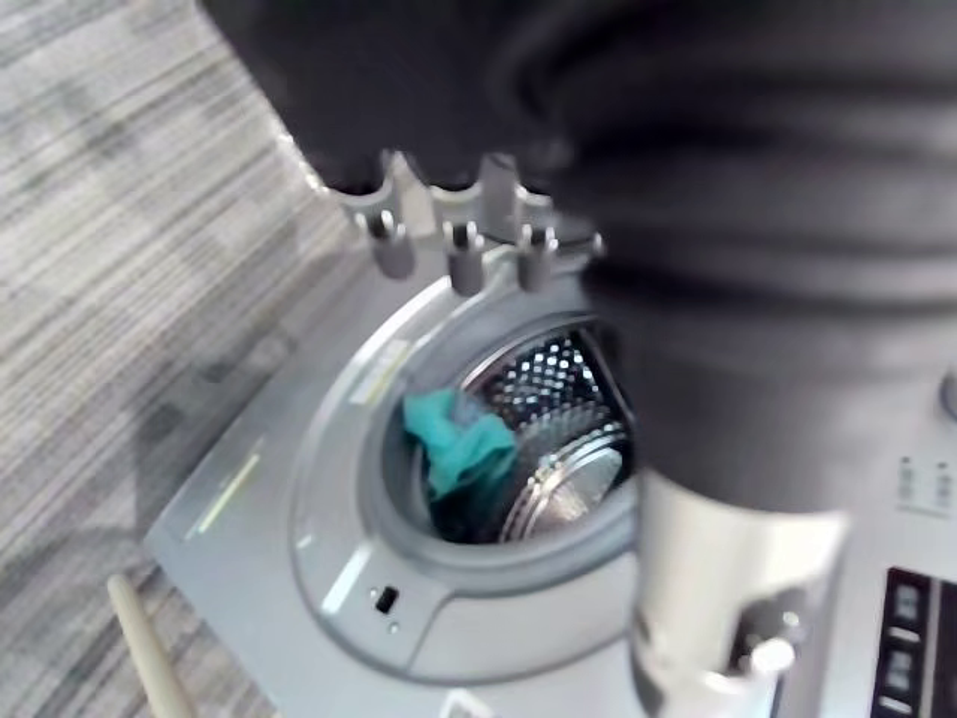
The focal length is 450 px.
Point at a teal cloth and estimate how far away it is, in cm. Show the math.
Location: (470, 445)
Endpoints: (452, 389), (470, 488)
Span in the image = sqrt((470 - 452)**2 + (488 - 389)**2) = 101 px
Physical span ~ 10.2 cm
Depth = focal length * physical span / span in the image = 450 * 10.2 / 101 = 45.4 cm
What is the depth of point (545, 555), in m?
0.281
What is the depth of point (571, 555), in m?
0.273
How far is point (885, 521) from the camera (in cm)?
19.2
